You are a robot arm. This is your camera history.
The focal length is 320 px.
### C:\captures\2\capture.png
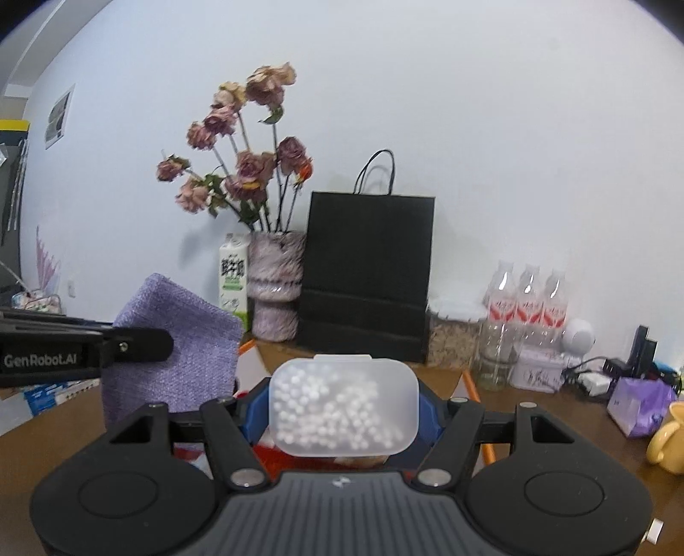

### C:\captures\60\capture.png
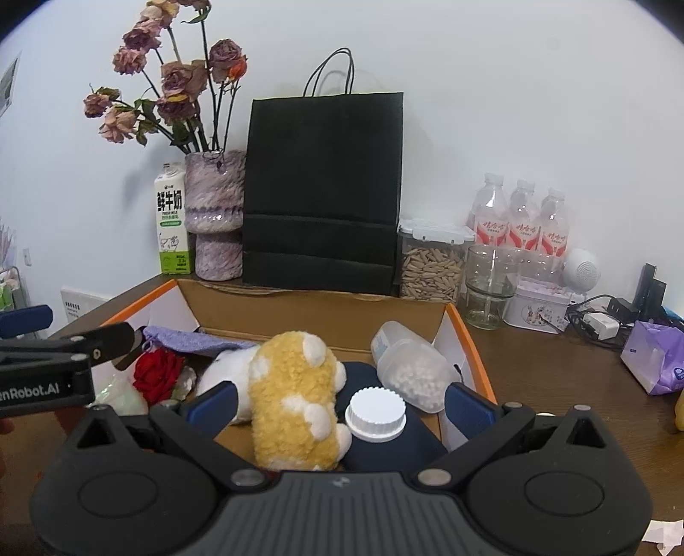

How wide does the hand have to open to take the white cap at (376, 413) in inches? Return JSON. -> {"result_in": 1.6}
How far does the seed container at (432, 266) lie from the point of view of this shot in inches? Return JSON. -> {"result_in": 18.2}
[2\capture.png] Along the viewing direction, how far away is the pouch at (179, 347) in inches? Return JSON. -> {"result_in": 7.0}
